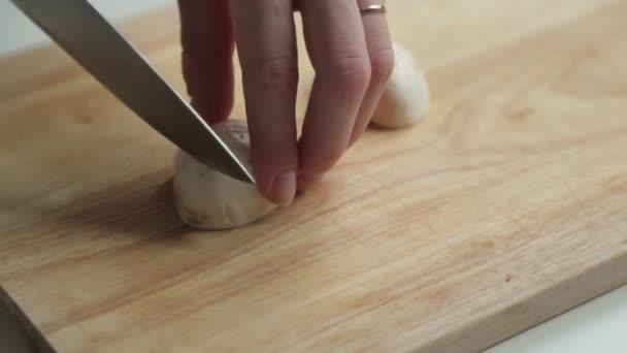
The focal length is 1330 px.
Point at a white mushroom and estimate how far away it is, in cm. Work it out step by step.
Location: (217, 187)
Edges: (212, 228), (228, 120)
Apparent span = sqrt((228 - 212)^2 + (228 - 120)^2) = 109 px
Actual span: about 3.9 cm
Distance from the camera = focal length * actual span / apparent span = 1330 * 3.9 / 109 = 47.6 cm
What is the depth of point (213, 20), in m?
0.481
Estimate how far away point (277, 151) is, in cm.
44.6
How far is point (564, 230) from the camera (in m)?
0.471
